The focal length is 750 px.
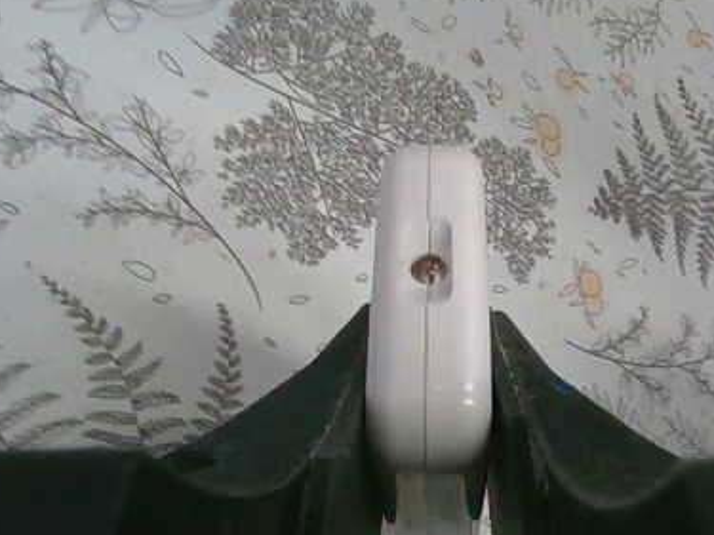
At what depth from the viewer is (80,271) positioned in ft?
0.638

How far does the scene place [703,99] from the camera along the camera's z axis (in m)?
0.313

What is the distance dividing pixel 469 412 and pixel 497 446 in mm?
13

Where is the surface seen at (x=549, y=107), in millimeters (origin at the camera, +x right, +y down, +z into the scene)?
(72, -60, 272)

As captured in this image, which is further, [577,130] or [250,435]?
[577,130]

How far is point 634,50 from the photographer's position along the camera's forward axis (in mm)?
299

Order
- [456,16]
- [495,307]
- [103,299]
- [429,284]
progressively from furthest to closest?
[456,16] > [495,307] > [103,299] > [429,284]

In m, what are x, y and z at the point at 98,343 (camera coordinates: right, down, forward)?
(-0.063, 0.019, 0.193)

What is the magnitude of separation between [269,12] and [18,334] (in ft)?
0.381

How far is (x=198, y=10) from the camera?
220 millimetres

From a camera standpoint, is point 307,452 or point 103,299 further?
point 103,299

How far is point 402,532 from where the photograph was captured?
126 mm

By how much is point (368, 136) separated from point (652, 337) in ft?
0.435

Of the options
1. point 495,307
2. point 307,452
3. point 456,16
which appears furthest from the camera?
point 456,16

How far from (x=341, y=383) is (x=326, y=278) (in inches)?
4.66

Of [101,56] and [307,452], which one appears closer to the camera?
[307,452]

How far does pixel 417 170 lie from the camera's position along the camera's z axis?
0.113 metres

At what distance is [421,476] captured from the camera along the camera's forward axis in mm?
105

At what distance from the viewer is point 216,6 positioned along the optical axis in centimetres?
22.3

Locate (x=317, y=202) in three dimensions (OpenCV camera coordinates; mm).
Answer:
(-11, -19, 225)

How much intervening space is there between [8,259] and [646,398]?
0.211 metres

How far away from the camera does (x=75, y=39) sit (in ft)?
0.670

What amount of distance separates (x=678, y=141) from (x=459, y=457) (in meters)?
0.246
